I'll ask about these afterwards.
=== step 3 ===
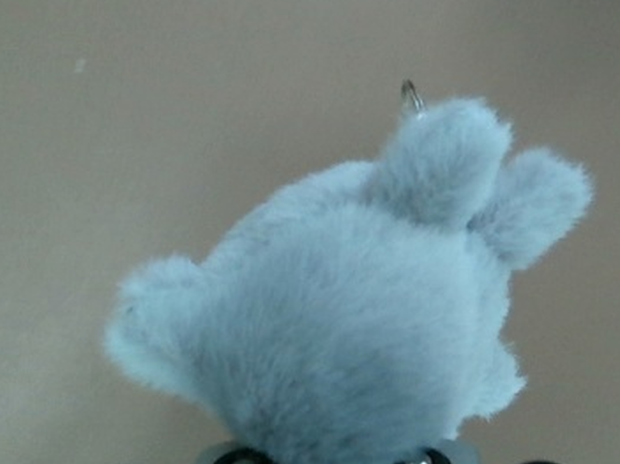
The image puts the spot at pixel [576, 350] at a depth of 36.2 centimetres.
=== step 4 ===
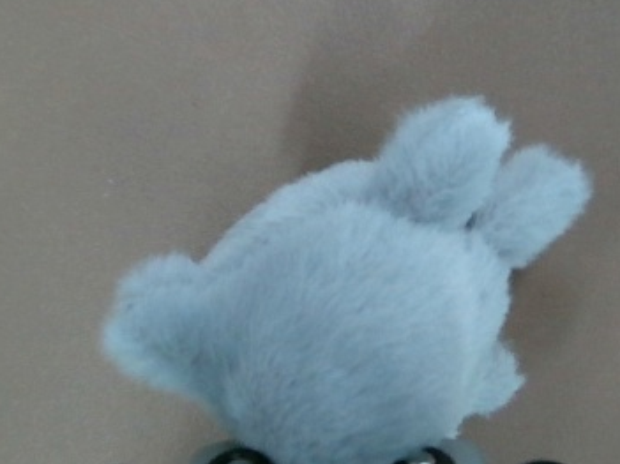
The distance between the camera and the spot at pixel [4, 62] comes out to 20.1 centimetres.
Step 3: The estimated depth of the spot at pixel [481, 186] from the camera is 13.4 centimetres.
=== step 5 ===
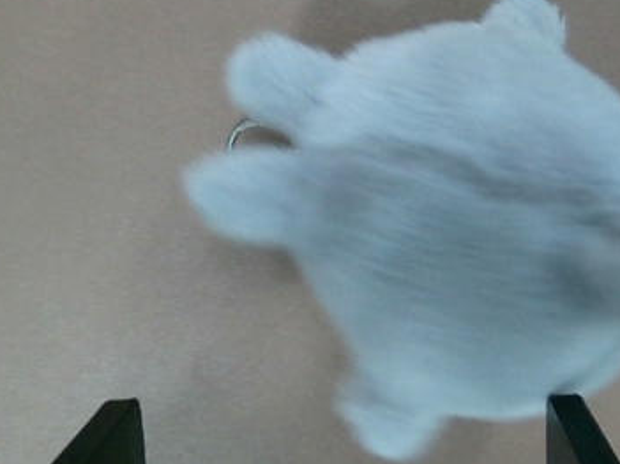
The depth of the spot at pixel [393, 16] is 18.4 centimetres.
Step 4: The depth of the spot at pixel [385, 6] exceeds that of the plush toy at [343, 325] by 5.5 centimetres.
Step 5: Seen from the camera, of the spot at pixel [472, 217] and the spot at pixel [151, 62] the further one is the spot at pixel [151, 62].
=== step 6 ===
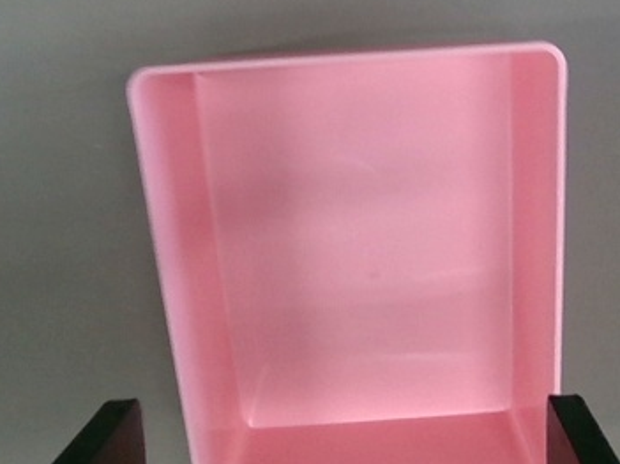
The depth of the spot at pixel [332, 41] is 45.5 centimetres.
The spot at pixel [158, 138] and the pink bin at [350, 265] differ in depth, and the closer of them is the spot at pixel [158, 138].
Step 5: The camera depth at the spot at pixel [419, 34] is 17.0 centimetres.
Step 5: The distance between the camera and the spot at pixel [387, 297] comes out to 16.5 centimetres.
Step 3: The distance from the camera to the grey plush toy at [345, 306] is 12.4 centimetres.
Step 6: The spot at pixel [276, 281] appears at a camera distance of 52.8 centimetres.
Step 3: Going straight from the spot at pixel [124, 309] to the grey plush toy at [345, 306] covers 5.5 centimetres.
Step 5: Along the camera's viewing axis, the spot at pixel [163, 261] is 21.4 centimetres out.
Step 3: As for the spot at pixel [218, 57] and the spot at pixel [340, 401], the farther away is the spot at pixel [218, 57].
